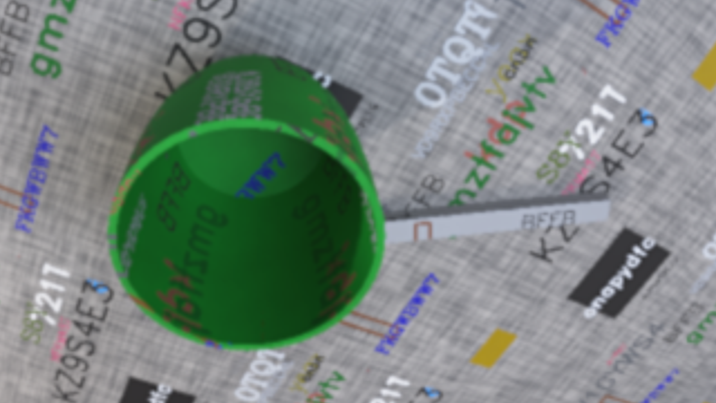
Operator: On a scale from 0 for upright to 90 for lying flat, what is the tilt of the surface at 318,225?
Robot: ~8°.
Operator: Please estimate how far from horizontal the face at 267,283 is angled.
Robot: ~87°.
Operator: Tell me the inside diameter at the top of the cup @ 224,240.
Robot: ~7 cm.
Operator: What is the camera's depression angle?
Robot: ~58°.
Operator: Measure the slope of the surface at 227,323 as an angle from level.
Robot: ~90°.
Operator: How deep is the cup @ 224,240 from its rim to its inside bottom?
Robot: ~7 cm.
